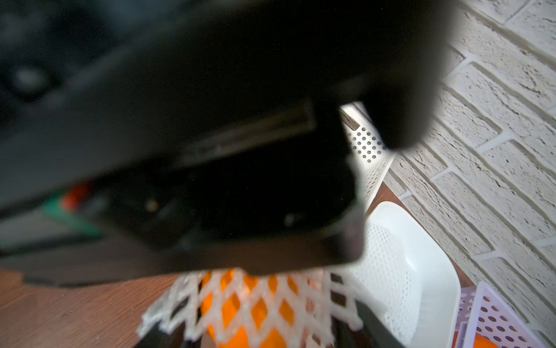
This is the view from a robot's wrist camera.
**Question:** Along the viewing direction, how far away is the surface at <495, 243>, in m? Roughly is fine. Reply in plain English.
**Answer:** From the lens, the surface at <495, 243> is about 0.39 m away.

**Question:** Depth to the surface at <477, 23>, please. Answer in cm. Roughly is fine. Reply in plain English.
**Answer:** Looking through the camera, the surface at <477, 23> is about 32 cm away.

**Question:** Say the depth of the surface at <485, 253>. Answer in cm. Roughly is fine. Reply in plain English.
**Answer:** The camera sees the surface at <485, 253> at a depth of 40 cm.

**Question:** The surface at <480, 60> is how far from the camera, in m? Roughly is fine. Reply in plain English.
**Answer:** Measured from the camera, the surface at <480, 60> is 0.33 m away.

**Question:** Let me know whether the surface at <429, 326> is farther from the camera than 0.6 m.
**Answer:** no

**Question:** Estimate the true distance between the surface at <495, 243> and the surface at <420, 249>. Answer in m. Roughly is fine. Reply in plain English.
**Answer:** The segment joining the surface at <495, 243> and the surface at <420, 249> has a length of 0.19 m.

